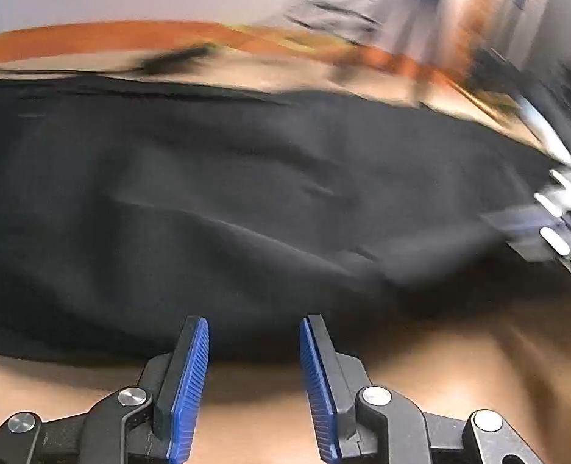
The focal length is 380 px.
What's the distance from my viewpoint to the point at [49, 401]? 5.2 inches
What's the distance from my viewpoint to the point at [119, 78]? 10.4 inches
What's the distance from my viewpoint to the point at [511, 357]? 8.1 inches
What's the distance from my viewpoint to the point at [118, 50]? 11.6 inches
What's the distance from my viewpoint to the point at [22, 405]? 4.9 inches
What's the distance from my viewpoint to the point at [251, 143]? 9.5 inches
